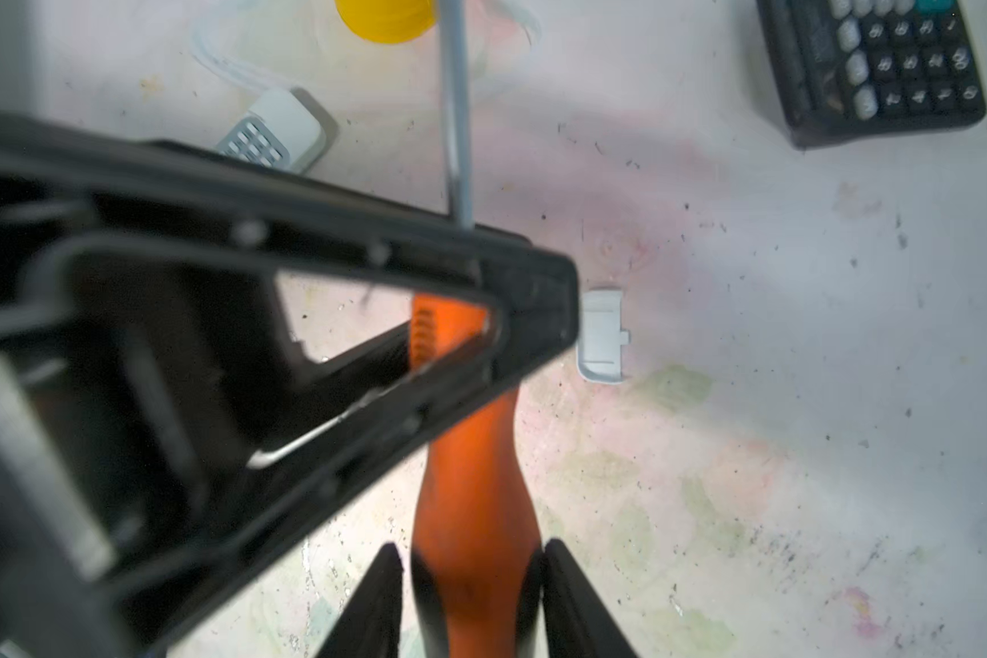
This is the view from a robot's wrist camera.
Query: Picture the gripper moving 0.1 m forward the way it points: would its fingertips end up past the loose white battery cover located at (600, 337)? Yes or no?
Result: No.
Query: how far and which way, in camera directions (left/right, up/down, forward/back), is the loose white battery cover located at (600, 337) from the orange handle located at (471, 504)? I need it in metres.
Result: Right by 0.088 m, up by 0.032 m, forward by 0.178 m.
